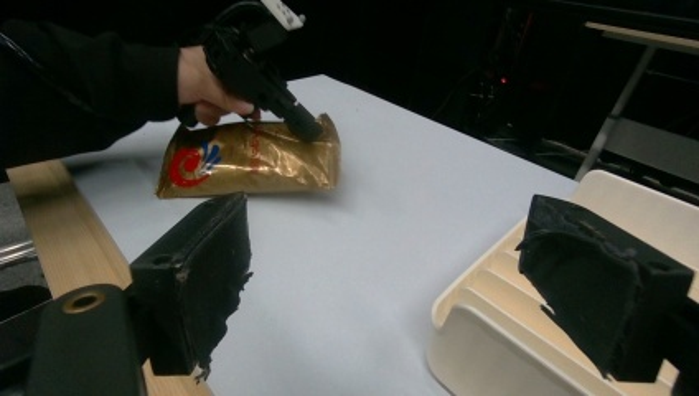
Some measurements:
The depth of the spot at (577, 197) is 0.337 metres.
As for the spot at (289, 353) and the spot at (229, 88), the farther away is the spot at (229, 88).
The camera sees the spot at (592, 192) at a depth of 0.328 metres.
